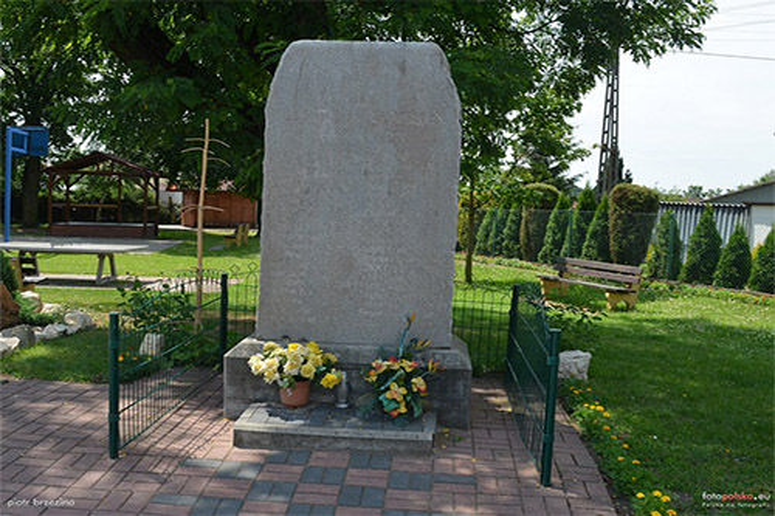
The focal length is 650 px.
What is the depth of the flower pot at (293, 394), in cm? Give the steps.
Endpoints: (278, 393), (310, 393)
True size: about 27.1 cm
Size in the image = 310 - 278 = 32 px
Depth = focal length * true size / size in the image = 650 * 27.1 / 32 = 550.5 cm
